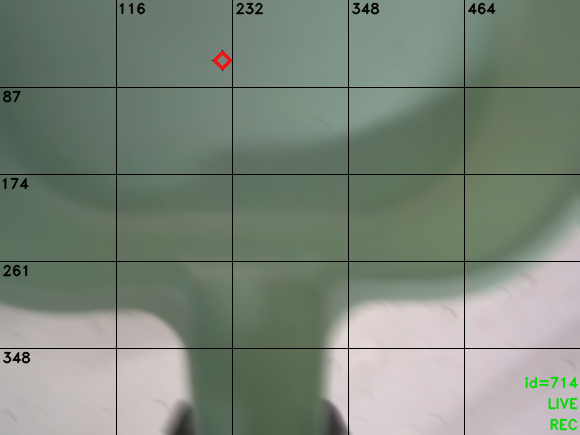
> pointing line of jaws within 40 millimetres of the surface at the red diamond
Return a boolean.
False
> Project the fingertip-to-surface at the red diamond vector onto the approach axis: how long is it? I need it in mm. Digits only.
36
